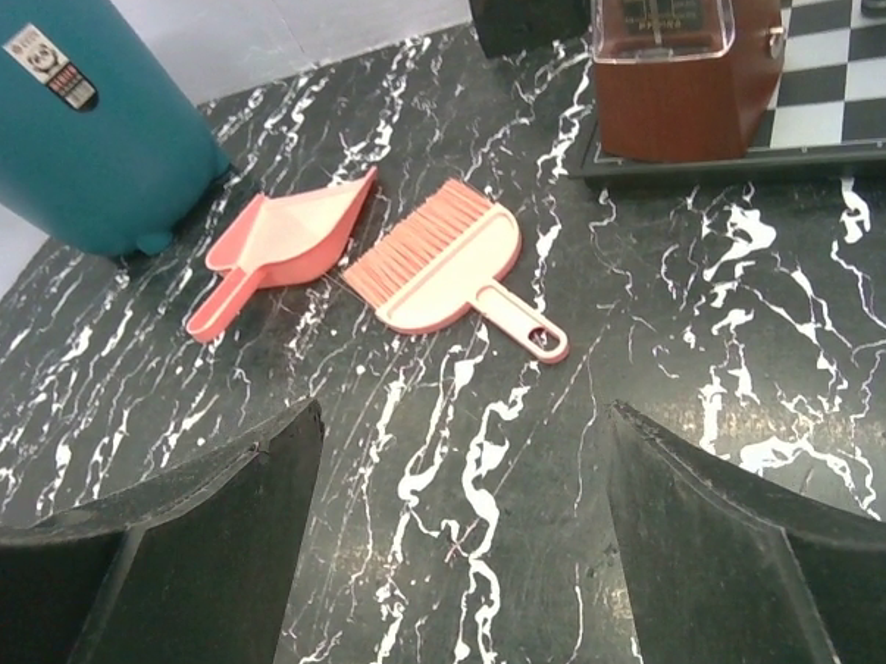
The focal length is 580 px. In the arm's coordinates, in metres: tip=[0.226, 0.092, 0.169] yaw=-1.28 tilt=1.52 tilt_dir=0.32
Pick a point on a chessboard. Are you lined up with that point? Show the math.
Chessboard: pixel (851, 109)
Going straight down, the gripper lands at: (598, 574)
Gap right in the image ≈ 0.184 m
Gap up in the image ≈ 0.232 m
Image right, in the arm's axes = (cos(yaw), sin(yaw)) = (cos(-1.28), sin(-1.28)) = (0.287, -0.958)
Image up, in the arm's axes = (-sin(yaw), cos(yaw)) = (0.958, 0.287)
Move = gap right * image right + gap up * image up = 0.184 * (0.287, -0.958) + 0.232 * (0.958, 0.287) = (0.275, -0.110) m
Goal = tip + move = (0.226, 0.092) + (0.275, -0.110) = (0.501, -0.018) m
Distance to move = sqrt(0.275^2 + (-0.110)^2) = 0.296 m
Lined up (within 0.02 m)? 0.296 >= 0.02, so no
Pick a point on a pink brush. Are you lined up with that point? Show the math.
Pink brush: pixel (437, 268)
Going straight down, the gripper lands at: (598, 574)
Gap right in the image ≈ -0.085 m
Gap up in the image ≈ 0.216 m
Image right, in the arm's axes = (cos(yaw), sin(yaw)) = (cos(-1.28), sin(-1.28)) = (0.287, -0.958)
Image up, in the arm's axes = (-sin(yaw), cos(yaw)) = (0.958, 0.287)
Move = gap right * image right + gap up * image up = -0.085 * (0.287, -0.958) + 0.216 * (0.958, 0.287) = (0.183, 0.143) m
Goal = tip + move = (0.226, 0.092) + (0.183, 0.143) = (0.409, 0.235) m
Distance to move = sqrt(0.183^2 + 0.143^2) = 0.232 m
Lined up (within 0.02 m)? 0.232 >= 0.02, so no
